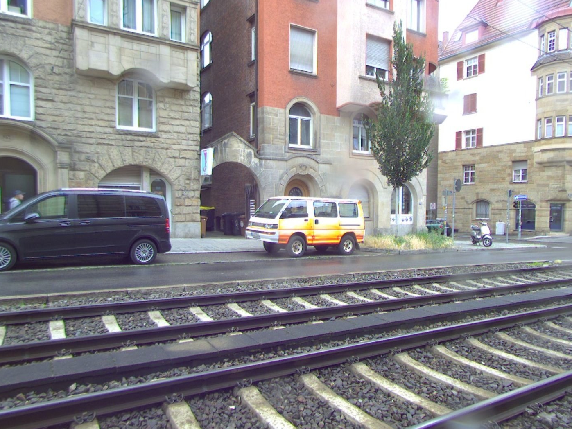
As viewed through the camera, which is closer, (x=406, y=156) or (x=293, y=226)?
(x=293, y=226)

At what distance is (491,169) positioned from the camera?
37.2 meters

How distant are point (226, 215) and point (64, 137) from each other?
788cm

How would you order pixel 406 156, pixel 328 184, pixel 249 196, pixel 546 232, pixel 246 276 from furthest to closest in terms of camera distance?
pixel 546 232 > pixel 328 184 > pixel 249 196 > pixel 406 156 > pixel 246 276

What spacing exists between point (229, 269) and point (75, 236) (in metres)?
3.83

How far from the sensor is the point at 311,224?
13.6 metres

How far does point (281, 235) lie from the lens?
13.0 metres

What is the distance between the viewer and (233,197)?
2034 centimetres

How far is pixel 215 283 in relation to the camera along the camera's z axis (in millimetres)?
7570

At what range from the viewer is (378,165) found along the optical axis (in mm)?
17537

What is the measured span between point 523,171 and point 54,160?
115 feet

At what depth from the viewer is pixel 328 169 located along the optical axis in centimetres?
1986

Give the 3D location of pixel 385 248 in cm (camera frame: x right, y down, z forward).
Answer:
(383, 126, 1579)

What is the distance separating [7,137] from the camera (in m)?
12.7

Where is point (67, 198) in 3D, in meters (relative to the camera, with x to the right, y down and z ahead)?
(-5.31, -0.37, 9.64)

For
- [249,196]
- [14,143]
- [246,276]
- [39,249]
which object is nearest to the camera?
[246,276]

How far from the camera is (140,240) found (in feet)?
34.3

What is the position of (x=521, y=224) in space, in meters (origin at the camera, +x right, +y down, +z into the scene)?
(20.24, 0.80, 35.36)

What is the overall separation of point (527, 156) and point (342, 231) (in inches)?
1075

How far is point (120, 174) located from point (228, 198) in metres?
6.66

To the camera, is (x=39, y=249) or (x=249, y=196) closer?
(x=39, y=249)

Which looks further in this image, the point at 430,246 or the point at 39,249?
the point at 430,246

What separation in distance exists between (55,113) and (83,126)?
0.93m
